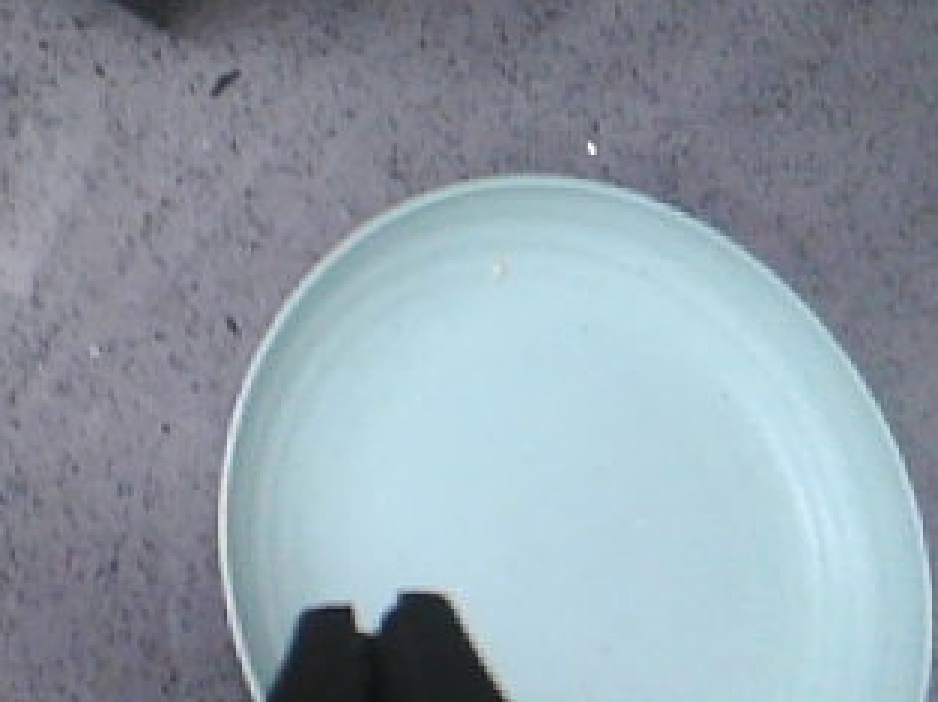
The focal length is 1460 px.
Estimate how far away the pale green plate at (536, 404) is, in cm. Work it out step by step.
True size ≈ 20.3 cm
Edge pixels: (261, 346), (925, 689)
Apparent size = sqrt((925 - 261)^2 + (689 - 346)^2) = 747 px
Depth = focal length * true size / apparent size = 1460 * 20.3 / 747 = 39.7 cm
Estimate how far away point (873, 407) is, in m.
0.423
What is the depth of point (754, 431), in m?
0.430
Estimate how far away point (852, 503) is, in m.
0.423
